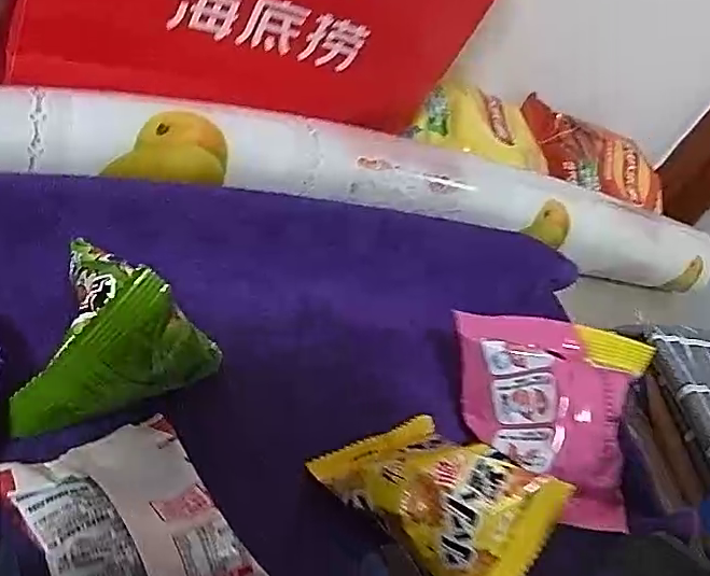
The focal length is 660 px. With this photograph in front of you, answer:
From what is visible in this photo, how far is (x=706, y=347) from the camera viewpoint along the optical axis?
48.0cm

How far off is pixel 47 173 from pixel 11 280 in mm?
44

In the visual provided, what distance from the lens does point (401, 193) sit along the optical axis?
329 millimetres

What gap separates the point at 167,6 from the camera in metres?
0.264

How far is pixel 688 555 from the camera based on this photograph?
142 mm

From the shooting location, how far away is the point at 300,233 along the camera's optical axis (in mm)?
301

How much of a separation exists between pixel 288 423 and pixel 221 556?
0.076m

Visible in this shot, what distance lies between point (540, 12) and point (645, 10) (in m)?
0.122

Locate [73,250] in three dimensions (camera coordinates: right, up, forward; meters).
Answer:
(-0.101, 0.016, 0.225)

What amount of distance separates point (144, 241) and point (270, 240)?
0.059 meters

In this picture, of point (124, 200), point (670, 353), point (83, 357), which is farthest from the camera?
point (670, 353)

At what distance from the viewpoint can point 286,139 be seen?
28.5 cm

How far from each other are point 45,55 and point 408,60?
179mm

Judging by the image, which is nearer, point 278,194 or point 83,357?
point 83,357

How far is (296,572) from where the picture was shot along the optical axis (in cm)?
20.9

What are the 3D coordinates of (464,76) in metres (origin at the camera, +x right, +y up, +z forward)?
(0.094, 0.170, 0.513)

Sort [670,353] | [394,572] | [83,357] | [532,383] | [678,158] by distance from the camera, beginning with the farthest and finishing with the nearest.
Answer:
1. [678,158]
2. [670,353]
3. [532,383]
4. [83,357]
5. [394,572]

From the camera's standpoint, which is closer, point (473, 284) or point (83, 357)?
point (83, 357)

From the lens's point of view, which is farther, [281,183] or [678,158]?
[678,158]

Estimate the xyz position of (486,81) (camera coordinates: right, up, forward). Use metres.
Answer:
(0.115, 0.171, 0.526)

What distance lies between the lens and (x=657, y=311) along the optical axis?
1.790 ft

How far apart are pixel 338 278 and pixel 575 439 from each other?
13.2 cm

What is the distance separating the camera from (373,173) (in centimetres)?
31.5
